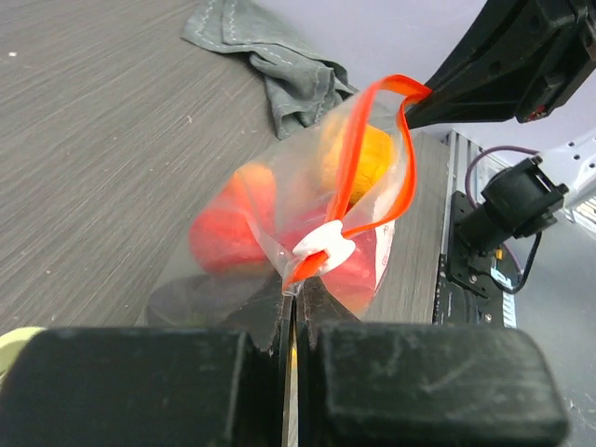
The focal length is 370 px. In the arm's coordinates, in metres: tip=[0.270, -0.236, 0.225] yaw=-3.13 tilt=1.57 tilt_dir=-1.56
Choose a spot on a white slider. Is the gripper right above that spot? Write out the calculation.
White slider: at (324, 246)
Spot straight below the gripper: (292, 266)
Error right in the image ≈ 0.004 m
Error up in the image ≈ -0.004 m
Image right, in the arm's axes = (cos(yaw), sin(yaw)) = (cos(-3.13), sin(-3.13)) = (-1.000, -0.012)
Image up, in the arm's axes = (-sin(yaw), cos(yaw)) = (0.012, -1.000)
Move = error right × image right + error up × image up = 0.004 × (-1.000, -0.012) + (-0.004) × (0.012, -1.000) = (-0.004, 0.004) m
Target = tip + move = (0.270, -0.236) + (-0.004, 0.004) = (0.266, -0.232) m
Distance to move = √((-0.004)² + 0.004²) = 0.006 m
Lined up (within 0.02 m)? 0.006 < 0.02, so yes
